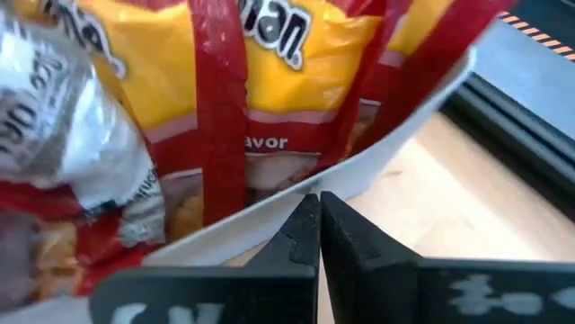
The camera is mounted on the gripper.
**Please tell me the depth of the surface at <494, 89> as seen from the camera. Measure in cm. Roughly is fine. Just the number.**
18

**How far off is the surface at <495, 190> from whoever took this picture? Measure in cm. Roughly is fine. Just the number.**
16

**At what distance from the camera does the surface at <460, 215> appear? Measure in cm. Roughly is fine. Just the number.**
15

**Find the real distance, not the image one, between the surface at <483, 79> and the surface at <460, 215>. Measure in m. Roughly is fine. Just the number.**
0.10

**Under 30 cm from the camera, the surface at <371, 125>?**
yes

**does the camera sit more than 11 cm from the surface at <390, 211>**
yes

